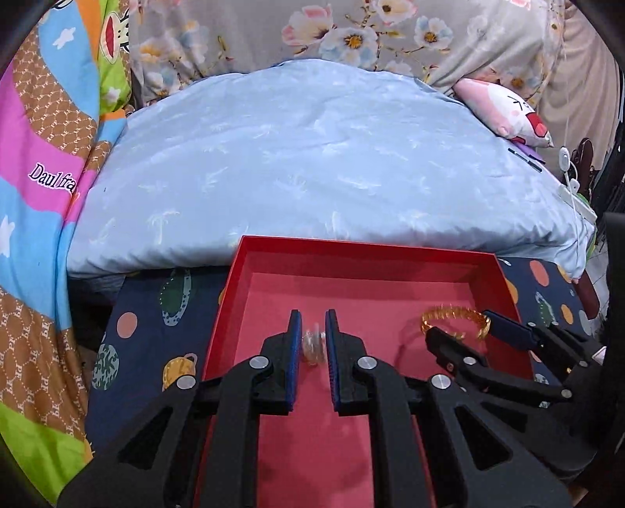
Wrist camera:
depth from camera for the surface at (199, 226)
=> About 211 millimetres.
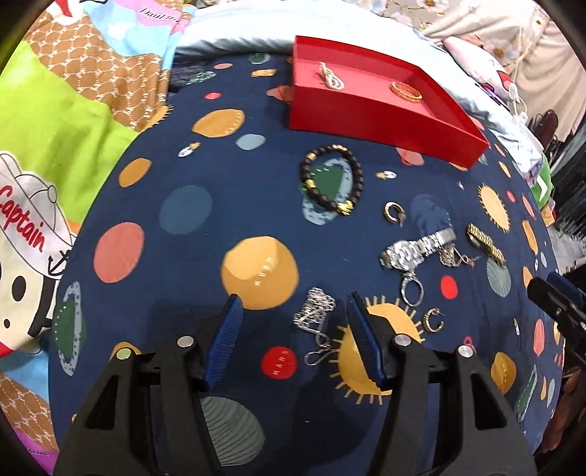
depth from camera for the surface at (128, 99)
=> About 215 millimetres.
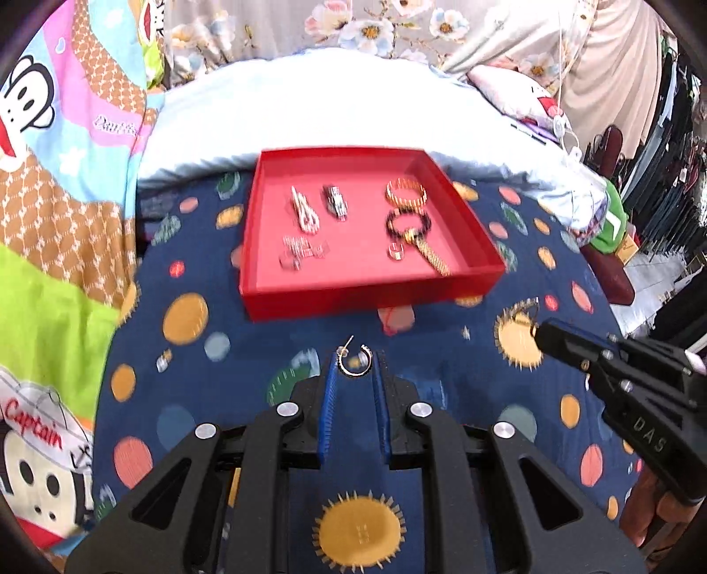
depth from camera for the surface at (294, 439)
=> About 70 millimetres.
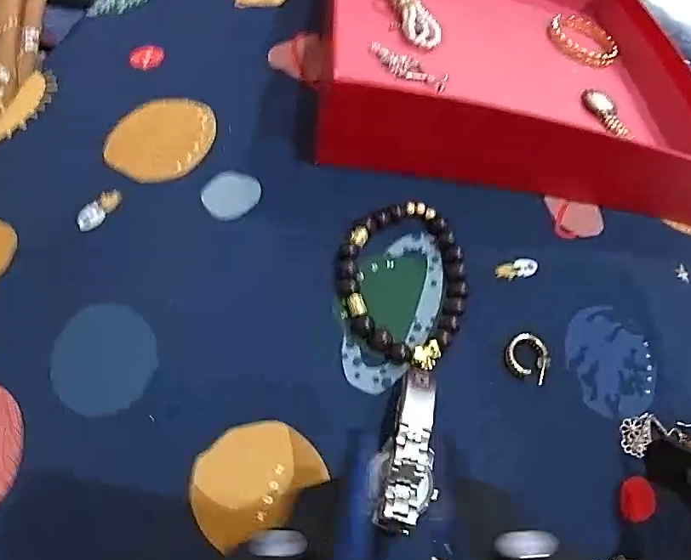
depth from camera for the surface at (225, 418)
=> About 166 millimetres.
